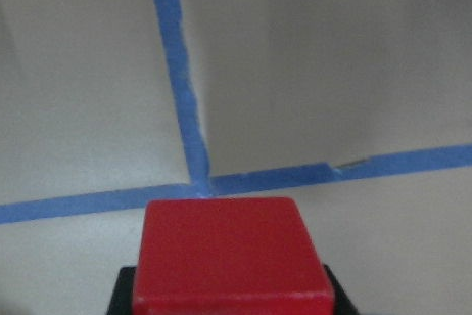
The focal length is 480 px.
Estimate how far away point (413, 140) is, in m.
0.192
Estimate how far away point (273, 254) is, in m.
0.131
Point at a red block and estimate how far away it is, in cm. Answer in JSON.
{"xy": [232, 286], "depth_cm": 12.0}
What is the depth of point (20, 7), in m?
0.193
